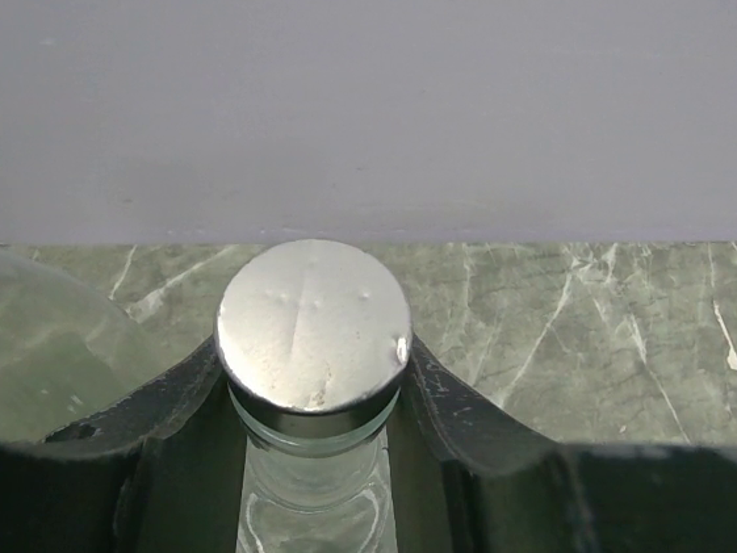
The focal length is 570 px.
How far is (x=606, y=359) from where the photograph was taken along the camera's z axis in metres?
0.357

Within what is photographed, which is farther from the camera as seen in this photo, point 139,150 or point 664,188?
point 664,188

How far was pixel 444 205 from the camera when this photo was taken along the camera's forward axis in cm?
37.2

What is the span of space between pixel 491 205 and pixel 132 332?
243mm

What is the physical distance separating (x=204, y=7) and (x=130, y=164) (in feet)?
0.391

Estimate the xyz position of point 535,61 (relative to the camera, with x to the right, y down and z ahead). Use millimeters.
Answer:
(83, -108, 283)

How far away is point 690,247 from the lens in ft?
1.325

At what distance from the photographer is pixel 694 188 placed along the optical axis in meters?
0.365

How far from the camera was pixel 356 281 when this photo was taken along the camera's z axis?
104mm

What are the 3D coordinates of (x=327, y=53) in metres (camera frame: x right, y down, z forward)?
(-0.020, -0.109, 0.273)

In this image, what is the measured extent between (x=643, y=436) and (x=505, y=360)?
0.288 ft

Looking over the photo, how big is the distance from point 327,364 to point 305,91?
0.742 ft

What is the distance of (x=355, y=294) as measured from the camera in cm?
10.3

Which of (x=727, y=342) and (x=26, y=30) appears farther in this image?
(x=727, y=342)

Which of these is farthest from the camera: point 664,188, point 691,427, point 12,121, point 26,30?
point 664,188

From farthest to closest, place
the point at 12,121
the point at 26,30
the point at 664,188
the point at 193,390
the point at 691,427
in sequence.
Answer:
the point at 664,188, the point at 691,427, the point at 12,121, the point at 26,30, the point at 193,390

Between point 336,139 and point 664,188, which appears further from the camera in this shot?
point 664,188

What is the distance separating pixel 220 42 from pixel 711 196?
0.318 metres

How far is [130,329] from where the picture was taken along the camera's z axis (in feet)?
1.143

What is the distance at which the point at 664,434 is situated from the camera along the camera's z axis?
33.6 cm

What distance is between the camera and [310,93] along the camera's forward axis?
11.59 inches

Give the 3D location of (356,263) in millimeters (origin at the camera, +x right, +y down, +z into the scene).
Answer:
(-2, -2, 106)

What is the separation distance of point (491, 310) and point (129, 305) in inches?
9.18
